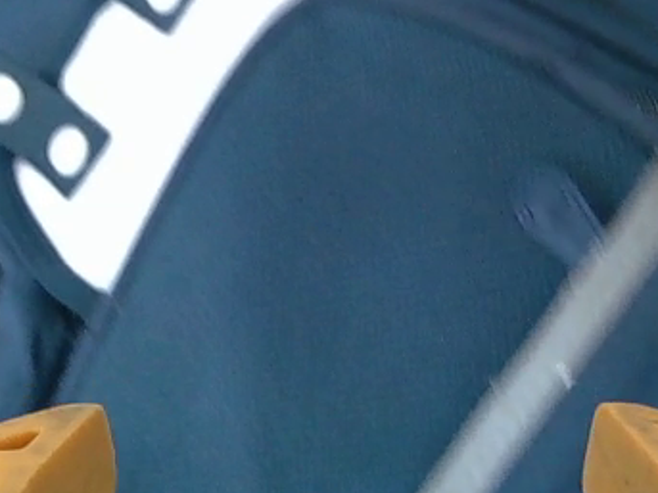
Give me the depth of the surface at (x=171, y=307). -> Approx. 19.1 cm
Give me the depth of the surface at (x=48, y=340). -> Approx. 24.9 cm
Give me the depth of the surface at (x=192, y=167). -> Approx. 19.2 cm
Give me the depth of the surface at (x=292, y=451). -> Approx. 16.9 cm
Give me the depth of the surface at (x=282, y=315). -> Approx. 17.3 cm
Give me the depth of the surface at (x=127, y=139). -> Approx. 22.4 cm
